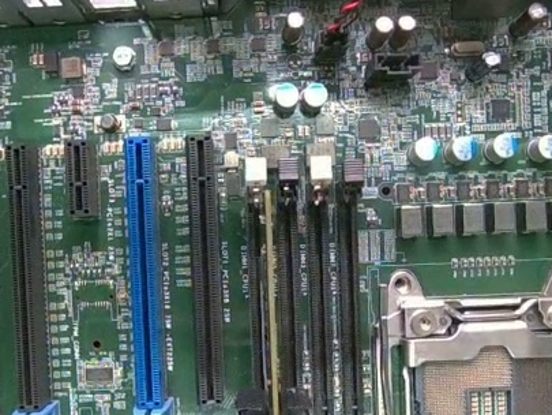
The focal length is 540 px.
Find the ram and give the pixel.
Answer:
(271, 318)

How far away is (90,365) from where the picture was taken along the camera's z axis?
0.181 metres

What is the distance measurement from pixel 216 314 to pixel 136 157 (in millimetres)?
60

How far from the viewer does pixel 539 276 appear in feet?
0.626

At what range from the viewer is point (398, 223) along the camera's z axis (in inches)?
7.36

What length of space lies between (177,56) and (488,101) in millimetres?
109

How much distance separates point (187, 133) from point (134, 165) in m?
0.023

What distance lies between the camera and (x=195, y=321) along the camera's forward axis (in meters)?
0.183

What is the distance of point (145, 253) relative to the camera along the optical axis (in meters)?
0.180

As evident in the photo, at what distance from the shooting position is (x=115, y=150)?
0.607ft

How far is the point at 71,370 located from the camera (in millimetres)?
181

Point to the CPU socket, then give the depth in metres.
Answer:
(491, 408), 0.186 metres

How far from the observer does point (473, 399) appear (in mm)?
186

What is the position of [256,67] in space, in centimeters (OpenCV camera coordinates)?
(-0.7, -4.8, 19.0)

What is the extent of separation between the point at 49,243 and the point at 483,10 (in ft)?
0.550

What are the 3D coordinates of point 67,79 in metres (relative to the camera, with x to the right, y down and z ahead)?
(-0.073, -0.045, 0.186)
